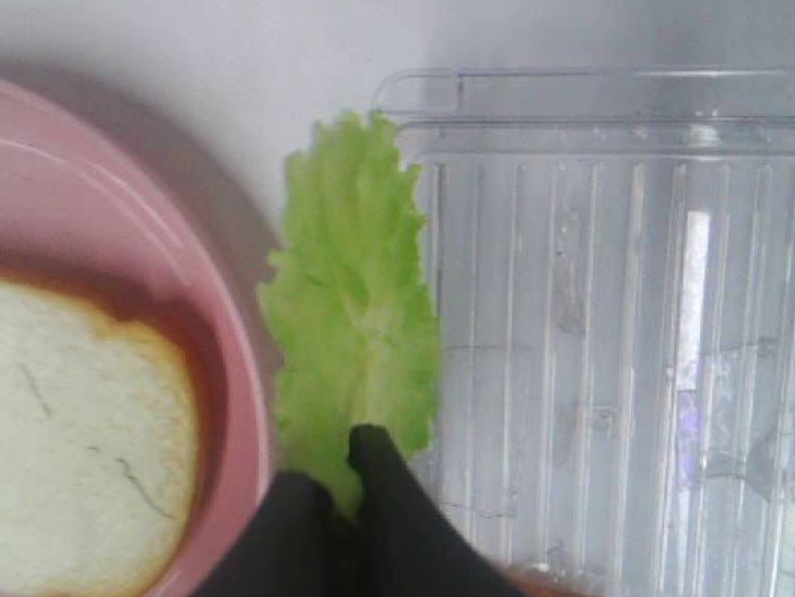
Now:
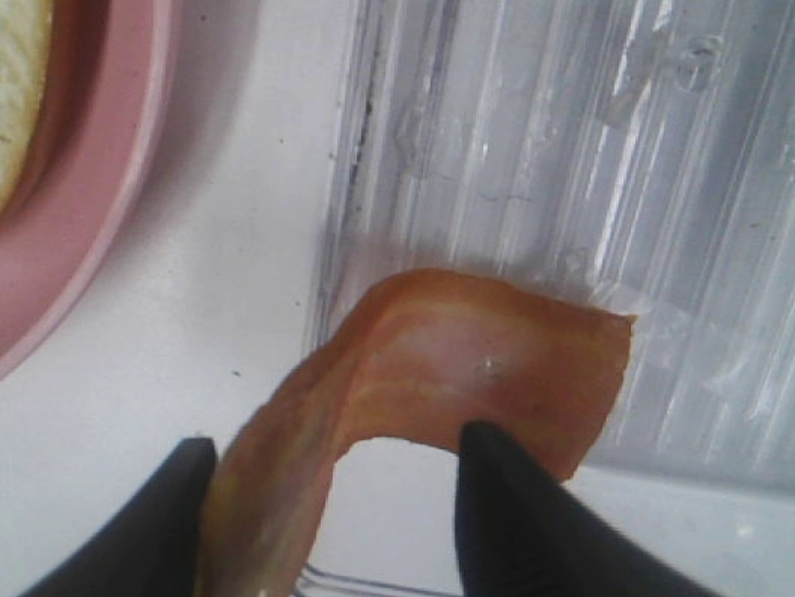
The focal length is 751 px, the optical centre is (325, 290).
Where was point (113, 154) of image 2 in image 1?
[236, 518]
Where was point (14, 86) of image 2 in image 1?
[177, 486]
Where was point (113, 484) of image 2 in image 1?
out of view
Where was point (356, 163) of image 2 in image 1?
hidden
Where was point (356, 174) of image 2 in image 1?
hidden
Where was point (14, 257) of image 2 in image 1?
[175, 582]
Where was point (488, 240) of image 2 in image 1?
[491, 543]
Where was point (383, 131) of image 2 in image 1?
hidden
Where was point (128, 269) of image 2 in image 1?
hidden
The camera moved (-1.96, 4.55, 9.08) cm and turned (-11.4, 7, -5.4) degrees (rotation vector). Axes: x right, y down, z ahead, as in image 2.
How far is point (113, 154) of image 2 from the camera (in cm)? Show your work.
Match in image 1: (236, 518)
Lens distortion: small
Corrected for the turn = (236, 518) rotated by (11.4, -7, 5.4) degrees = (132, 352)
Parallax in y = 352 − 154 = 198 px
Pixels from centre = 352 − 290 = 62 px
Depth = (focal length × move down − pixels from centre × move ahead) ÷ parallax = (751 × 4.55 − 62 × 9.08) ÷ 198 = (3417.05 − 562.96) ÷ 198 = 2854.09 ÷ 198 = 14.4 cm
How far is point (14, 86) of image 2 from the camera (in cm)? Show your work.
Match in image 1: (177, 486)
Lens distortion: small
Corrected for the turn = (177, 486) rotated by (11.4, -7, 5.4) degrees = (74, 317)
Parallax in y = 317 − 86 = 231 px
Pixels from centre = 317 − 290 = 27 px
Depth = (focal length × move down − pixels from centre × move ahead) ÷ parallax = (751 × 4.55 − 27 × 9.08) ÷ 231 = (3417.05 − 245.16) ÷ 231 = 3171.89 ÷ 231 = 13.7 cm
